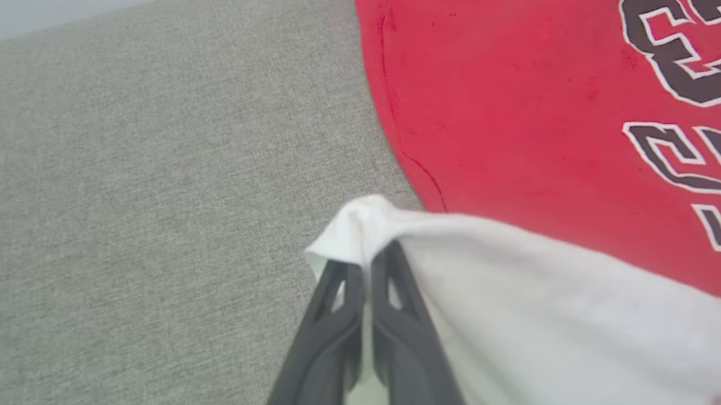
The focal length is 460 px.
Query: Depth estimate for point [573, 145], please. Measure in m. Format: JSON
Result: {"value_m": 0.190}
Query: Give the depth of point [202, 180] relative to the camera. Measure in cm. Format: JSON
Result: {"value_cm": 20.8}
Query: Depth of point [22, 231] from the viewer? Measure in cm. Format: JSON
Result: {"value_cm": 20.4}
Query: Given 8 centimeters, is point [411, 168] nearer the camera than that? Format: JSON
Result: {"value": false}
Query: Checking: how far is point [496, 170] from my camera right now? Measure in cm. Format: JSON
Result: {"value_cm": 18.7}
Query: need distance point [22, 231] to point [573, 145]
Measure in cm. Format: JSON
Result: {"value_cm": 24.2}
